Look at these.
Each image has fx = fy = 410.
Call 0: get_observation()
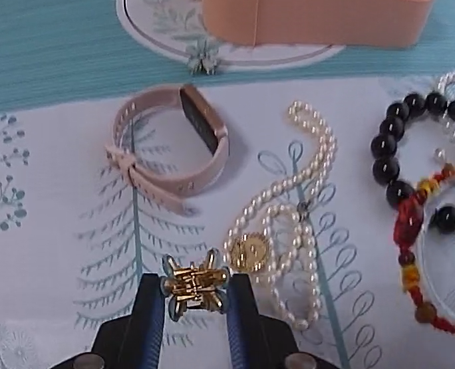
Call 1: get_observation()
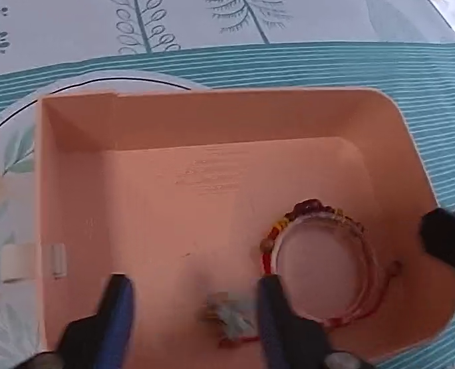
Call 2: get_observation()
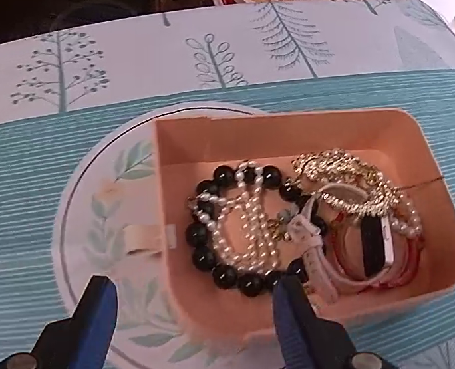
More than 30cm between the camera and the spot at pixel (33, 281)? No
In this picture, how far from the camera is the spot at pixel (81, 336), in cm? ~8.5cm
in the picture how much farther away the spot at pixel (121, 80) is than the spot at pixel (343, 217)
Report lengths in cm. ~5.8cm
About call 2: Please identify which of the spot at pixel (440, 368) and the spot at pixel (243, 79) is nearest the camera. The spot at pixel (440, 368)
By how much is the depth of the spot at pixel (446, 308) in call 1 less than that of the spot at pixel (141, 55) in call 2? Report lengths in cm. 17.2cm
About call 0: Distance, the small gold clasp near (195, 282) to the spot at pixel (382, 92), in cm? ~19.6cm
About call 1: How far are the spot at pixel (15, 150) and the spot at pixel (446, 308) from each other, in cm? ~23.0cm
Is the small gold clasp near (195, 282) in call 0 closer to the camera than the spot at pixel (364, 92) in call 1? Yes
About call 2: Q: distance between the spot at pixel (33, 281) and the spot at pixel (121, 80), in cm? ~17.6cm
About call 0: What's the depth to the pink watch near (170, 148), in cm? ~22.6cm
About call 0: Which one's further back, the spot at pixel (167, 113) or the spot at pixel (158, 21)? The spot at pixel (158, 21)
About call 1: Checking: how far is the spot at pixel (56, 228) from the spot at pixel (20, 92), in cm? ~10.4cm
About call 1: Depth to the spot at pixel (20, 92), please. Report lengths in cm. ~21.4cm
